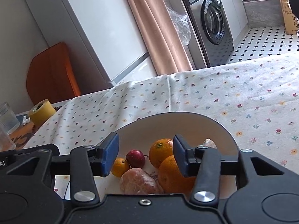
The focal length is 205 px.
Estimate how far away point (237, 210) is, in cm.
4.7
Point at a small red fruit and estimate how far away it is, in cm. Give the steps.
Pixel: (135, 158)
Edges: (125, 158), (145, 159)
Size in the image = √((145 − 125)² + (159 − 158)²) = 20 px
Physical size ≈ 2.6 cm
Depth = focal length × physical size / size in the image = 205 × 2.6 / 20 = 26.6 cm
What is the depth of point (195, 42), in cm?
154.3
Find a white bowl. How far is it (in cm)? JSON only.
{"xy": [194, 120], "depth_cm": 25.0}
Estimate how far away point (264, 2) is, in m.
2.05
